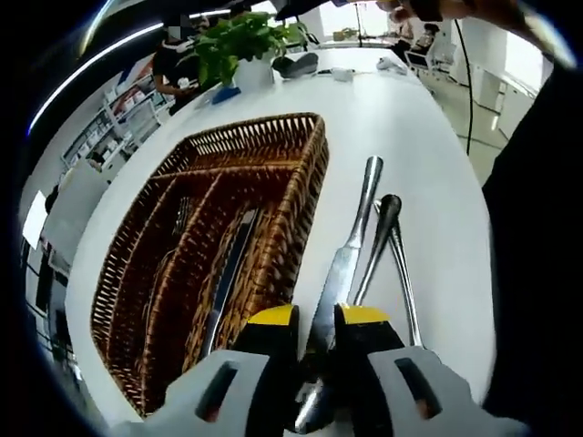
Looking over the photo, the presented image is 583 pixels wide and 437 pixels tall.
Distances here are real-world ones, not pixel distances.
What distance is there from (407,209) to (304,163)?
0.102 metres

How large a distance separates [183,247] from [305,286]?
10.4cm

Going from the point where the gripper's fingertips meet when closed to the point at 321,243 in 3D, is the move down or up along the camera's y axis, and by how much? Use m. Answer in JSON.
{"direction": "up", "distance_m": 0.034}

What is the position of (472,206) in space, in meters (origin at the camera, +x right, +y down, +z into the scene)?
(0.171, -0.018, 0.147)

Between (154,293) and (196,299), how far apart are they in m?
0.075

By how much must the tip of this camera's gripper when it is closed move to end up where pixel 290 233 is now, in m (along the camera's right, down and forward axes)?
(-0.010, -0.044, 0.006)

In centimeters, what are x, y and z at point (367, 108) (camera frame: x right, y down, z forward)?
(10.4, -20.4, 28.7)

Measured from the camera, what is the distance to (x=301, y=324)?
125 mm

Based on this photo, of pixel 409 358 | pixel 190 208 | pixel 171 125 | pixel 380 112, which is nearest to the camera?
pixel 409 358

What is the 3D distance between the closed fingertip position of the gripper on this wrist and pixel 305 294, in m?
0.014

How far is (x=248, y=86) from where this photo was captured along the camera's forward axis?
1.634 feet

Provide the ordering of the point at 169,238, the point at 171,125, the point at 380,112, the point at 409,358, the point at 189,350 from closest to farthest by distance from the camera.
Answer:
the point at 409,358, the point at 189,350, the point at 169,238, the point at 380,112, the point at 171,125

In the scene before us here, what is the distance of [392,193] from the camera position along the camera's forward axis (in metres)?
0.175

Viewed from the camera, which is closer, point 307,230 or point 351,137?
point 307,230

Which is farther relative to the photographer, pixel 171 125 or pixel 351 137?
pixel 171 125

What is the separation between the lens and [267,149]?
247 mm

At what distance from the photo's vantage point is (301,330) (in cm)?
12.3

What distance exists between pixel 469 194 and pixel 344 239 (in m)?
0.154

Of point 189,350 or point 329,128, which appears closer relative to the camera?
point 189,350

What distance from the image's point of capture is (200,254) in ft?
0.491

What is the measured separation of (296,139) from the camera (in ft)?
0.749

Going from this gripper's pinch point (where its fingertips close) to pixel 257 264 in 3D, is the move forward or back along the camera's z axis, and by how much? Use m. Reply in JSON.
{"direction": "forward", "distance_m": 0.031}

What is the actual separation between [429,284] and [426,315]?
24 mm

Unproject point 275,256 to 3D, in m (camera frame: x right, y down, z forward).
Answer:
(-0.020, 0.019, 0.111)

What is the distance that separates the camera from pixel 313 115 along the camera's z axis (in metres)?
0.190

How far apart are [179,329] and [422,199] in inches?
9.95

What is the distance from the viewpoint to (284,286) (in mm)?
125
